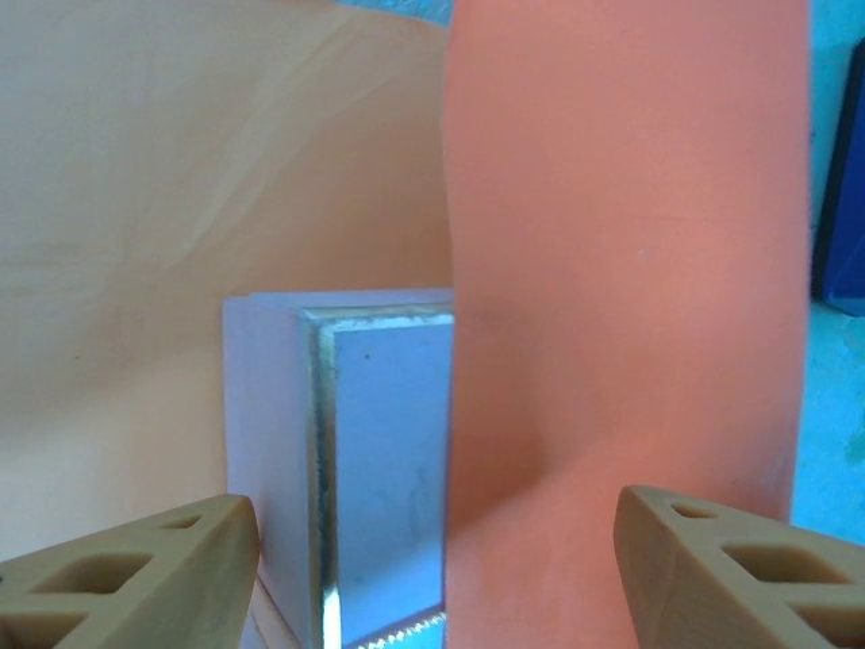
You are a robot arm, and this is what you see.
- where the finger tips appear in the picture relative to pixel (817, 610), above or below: above
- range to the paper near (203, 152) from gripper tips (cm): 9.8
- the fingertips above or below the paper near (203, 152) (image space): below
